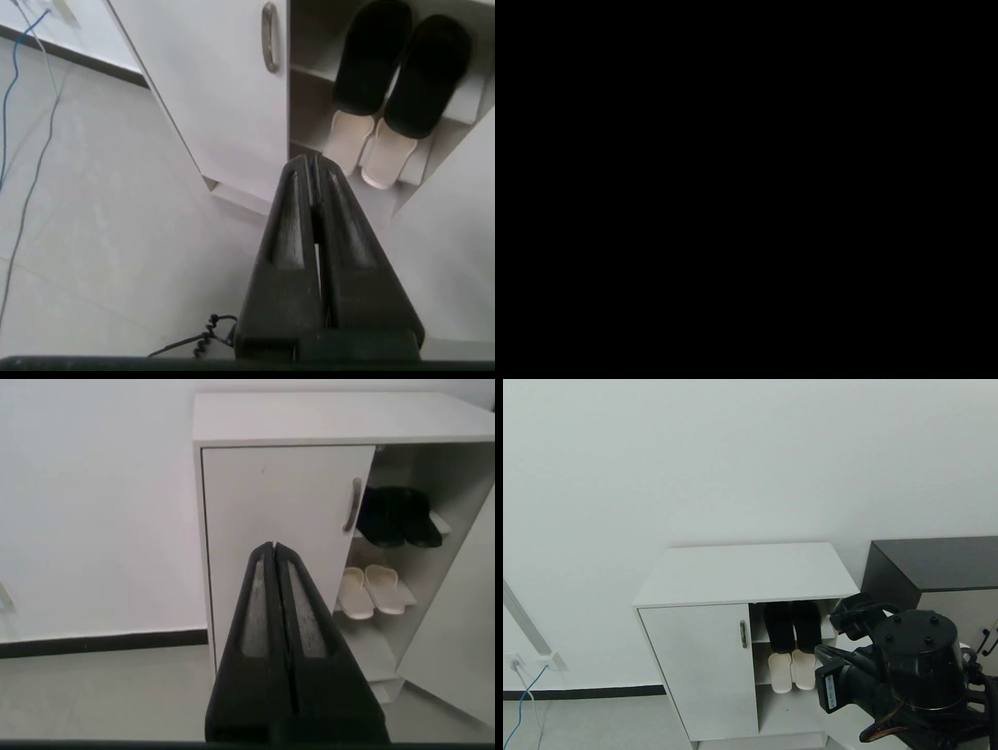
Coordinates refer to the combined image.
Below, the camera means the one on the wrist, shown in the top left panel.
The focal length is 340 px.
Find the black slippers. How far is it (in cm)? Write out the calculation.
Location: (426, 82)
Endpoints: (338, 70), (441, 114)
Apparent span = √((441 - 338)² + (114 - 70)²) = 112 px
Physical span ≈ 17.4 cm
Distance from the camera = focal length × physical span / apparent span = 340 × 17.4 / 112 = 52.8 cm
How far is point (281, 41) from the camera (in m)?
0.45
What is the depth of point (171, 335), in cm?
103.7
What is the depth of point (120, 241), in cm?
113.6
